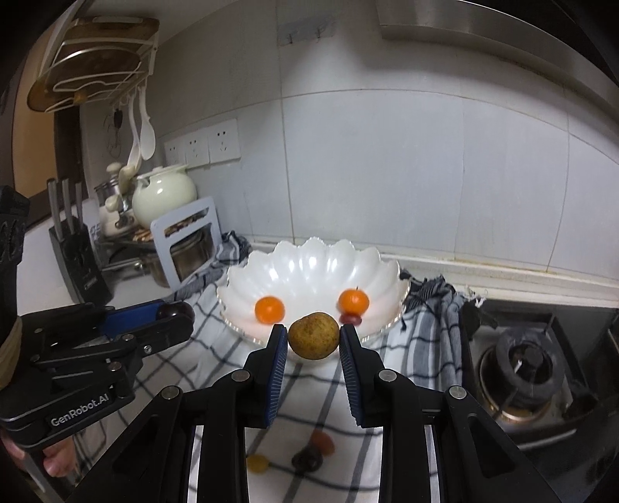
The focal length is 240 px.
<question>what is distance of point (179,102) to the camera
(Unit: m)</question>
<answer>~0.429 m</answer>
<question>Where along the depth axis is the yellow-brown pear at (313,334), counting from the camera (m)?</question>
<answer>~0.115 m</answer>
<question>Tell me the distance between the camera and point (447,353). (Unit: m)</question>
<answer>~0.239 m</answer>
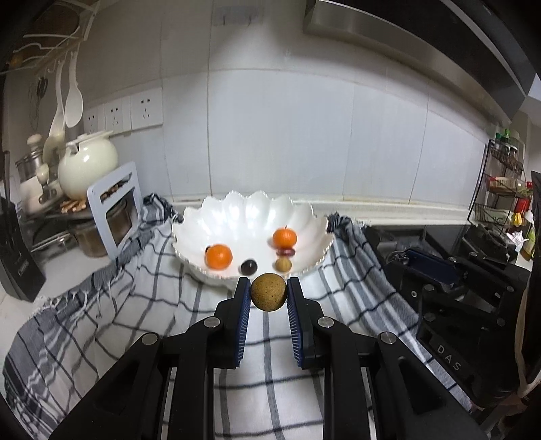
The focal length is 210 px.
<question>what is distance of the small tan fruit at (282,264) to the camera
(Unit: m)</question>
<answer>~0.345 m</answer>
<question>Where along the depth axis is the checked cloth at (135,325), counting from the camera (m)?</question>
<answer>~0.241 m</answer>
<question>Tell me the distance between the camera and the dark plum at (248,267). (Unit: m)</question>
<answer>~0.332 m</answer>
